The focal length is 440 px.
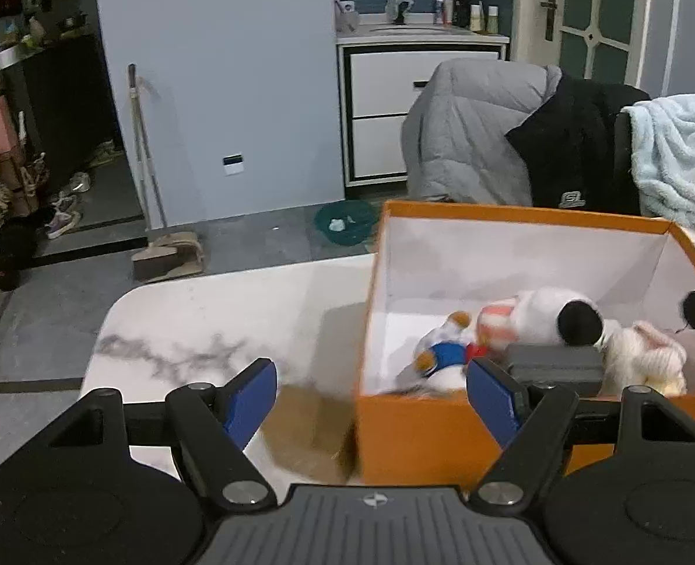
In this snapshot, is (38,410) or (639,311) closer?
(639,311)

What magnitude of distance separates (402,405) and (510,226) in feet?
0.751

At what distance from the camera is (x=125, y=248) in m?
1.924

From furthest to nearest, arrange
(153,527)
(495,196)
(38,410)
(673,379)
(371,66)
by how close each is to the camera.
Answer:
(371,66)
(38,410)
(495,196)
(673,379)
(153,527)

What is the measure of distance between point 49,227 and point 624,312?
103.83 inches

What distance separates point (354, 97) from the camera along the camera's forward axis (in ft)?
5.655

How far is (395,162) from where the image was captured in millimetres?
1958

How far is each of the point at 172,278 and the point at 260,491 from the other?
1787mm

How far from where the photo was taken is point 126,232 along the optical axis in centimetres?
202.6

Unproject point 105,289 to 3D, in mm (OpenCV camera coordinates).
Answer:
(-1056, 39, 1696)

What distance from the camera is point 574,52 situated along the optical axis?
4.560 ft

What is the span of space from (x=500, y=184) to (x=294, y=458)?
75.1 cm

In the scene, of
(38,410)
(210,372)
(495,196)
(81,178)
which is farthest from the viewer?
(81,178)

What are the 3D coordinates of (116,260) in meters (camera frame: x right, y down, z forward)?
(-1.092, -0.095, 1.856)

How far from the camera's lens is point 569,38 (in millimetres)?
1393

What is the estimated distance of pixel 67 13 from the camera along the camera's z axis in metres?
2.507

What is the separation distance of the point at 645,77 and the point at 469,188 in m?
0.733

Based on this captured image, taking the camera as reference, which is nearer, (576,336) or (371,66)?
(576,336)

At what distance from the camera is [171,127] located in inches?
62.83

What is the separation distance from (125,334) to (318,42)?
146.6cm

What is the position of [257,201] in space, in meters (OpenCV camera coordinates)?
(-0.407, -0.359, 1.912)

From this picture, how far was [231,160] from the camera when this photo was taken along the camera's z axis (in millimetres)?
1758

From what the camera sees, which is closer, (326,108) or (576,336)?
(576,336)
